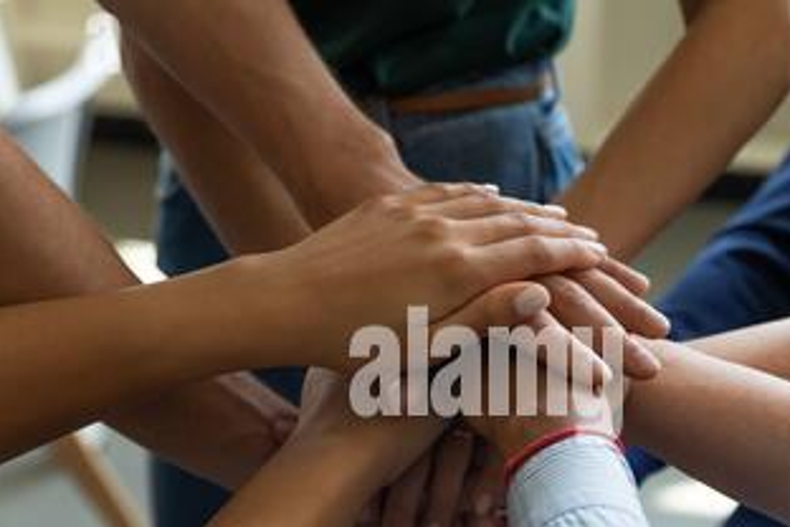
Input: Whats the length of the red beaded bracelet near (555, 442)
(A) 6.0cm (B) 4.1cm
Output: (A) 6.0cm
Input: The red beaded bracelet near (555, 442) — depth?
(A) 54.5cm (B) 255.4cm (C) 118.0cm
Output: (C) 118.0cm
